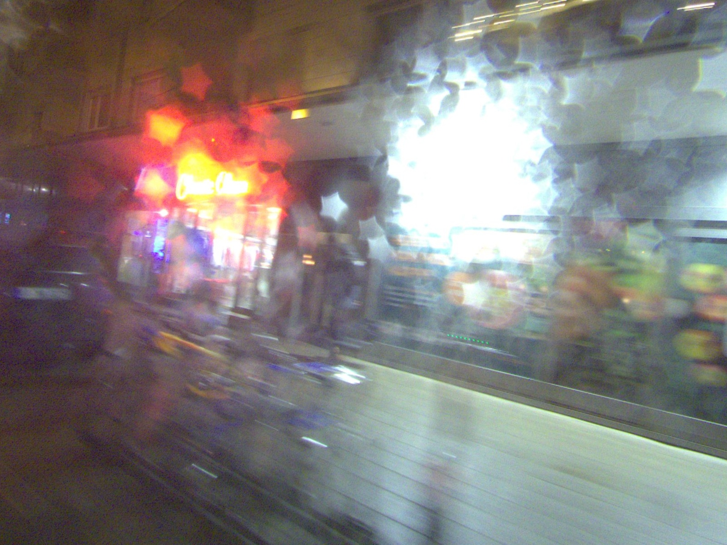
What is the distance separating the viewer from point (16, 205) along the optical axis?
18333 millimetres

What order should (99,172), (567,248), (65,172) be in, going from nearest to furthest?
1. (567,248)
2. (99,172)
3. (65,172)

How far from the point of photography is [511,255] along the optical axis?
6320 mm

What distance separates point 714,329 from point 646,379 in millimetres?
869

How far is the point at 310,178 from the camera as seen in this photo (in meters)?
8.76

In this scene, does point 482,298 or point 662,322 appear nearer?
point 662,322

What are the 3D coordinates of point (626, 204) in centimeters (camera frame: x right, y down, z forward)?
(323, -81, 556)

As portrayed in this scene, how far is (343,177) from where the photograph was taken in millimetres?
8277

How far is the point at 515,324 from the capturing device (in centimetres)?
621

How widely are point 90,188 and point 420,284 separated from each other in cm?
1242

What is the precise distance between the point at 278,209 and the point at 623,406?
7259mm

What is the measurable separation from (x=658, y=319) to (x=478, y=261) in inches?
90.8

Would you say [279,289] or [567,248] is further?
[279,289]

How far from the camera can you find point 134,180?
41.9 ft

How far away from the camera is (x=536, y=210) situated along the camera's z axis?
6158 mm

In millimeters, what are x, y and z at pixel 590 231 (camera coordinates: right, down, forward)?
(2903, -497, 5791)

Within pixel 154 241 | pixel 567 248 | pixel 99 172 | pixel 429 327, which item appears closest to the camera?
pixel 567 248

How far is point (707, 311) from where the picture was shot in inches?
198

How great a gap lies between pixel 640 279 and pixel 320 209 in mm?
5299

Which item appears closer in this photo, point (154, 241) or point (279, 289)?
point (279, 289)

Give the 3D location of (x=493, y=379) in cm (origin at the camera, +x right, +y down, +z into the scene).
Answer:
(182, 144, 627)

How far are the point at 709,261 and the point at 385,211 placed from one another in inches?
173

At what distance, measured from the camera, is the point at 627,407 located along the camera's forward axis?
5323mm
